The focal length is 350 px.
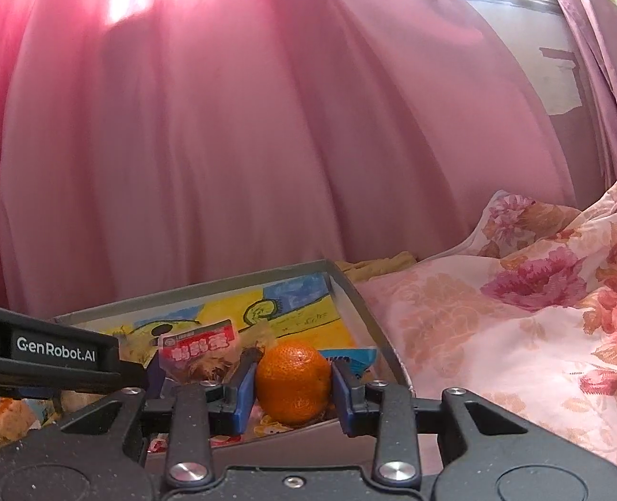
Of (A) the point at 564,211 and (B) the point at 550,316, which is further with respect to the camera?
(A) the point at 564,211

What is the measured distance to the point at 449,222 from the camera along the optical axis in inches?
16.16

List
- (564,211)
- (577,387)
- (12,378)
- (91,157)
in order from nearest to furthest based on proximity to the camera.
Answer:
(12,378) → (577,387) → (564,211) → (91,157)

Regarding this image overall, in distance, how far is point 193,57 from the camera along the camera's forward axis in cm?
45.2

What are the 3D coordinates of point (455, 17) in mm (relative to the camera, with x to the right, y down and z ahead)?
(164, -262, 309)

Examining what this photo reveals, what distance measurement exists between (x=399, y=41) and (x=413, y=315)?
0.292m

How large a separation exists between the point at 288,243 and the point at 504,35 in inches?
21.53

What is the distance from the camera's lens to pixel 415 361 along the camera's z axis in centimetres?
21.0

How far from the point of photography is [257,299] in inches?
14.39

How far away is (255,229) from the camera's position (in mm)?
522

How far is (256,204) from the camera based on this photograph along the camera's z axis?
20.07 inches

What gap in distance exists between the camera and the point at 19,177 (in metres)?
0.411

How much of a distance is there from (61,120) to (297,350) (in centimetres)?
56.8

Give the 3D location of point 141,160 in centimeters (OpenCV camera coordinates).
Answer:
(-26.7, -15.1, 51.9)

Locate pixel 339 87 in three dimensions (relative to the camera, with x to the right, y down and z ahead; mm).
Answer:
(48, -247, 498)

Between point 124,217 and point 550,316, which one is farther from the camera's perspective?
point 124,217

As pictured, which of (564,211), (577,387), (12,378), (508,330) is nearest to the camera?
(12,378)

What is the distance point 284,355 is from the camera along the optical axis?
0.129m

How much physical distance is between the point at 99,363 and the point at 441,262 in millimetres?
281

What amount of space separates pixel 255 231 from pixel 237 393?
43.2cm

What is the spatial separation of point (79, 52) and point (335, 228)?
542 millimetres

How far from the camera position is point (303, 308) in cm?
33.8

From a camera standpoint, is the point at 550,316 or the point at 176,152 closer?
the point at 550,316
